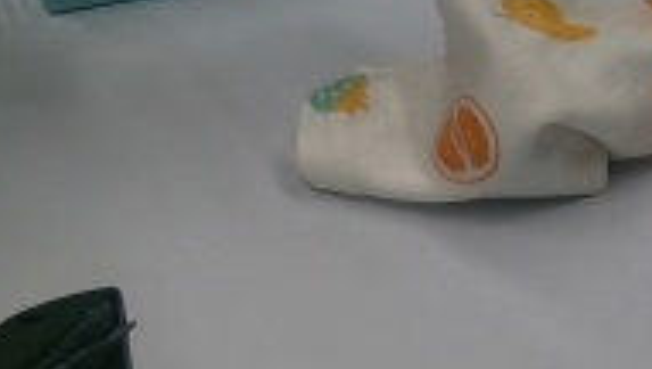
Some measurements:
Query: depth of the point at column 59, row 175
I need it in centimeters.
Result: About 27.9 cm.
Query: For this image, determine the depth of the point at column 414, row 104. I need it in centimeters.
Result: About 24.9 cm.
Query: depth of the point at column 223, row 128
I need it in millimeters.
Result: About 302 mm.
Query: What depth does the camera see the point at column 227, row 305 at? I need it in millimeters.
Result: About 213 mm.
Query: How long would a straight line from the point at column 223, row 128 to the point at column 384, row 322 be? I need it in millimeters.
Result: About 129 mm.
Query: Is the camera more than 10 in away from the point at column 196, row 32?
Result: Yes.
